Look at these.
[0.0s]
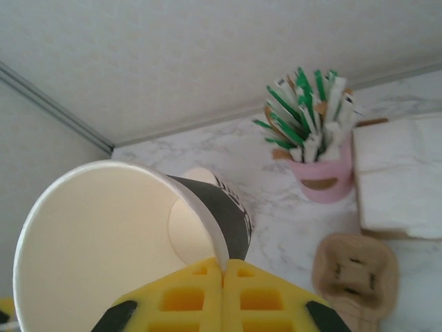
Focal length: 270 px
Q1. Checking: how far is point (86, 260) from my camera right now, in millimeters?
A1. approx. 129 mm

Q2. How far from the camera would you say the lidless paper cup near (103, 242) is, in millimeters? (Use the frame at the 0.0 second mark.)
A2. approx. 138 mm

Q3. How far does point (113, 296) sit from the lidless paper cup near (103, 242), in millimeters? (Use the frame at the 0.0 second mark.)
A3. approx. 28 mm

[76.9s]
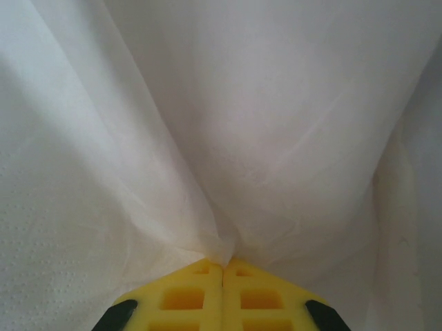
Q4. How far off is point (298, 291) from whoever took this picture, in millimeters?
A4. approx. 68 mm

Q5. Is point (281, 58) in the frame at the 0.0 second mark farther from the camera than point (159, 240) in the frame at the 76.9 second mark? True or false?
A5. true

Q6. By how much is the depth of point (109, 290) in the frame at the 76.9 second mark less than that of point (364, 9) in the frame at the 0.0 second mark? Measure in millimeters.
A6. 380 mm

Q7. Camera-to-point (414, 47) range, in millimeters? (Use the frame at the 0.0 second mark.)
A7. approx. 539 mm

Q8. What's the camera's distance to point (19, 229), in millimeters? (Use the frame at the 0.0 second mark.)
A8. approx. 708 mm

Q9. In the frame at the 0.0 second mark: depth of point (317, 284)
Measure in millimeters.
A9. approx. 387 mm

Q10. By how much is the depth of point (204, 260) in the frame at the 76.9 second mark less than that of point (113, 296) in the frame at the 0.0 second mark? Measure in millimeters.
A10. 48 mm

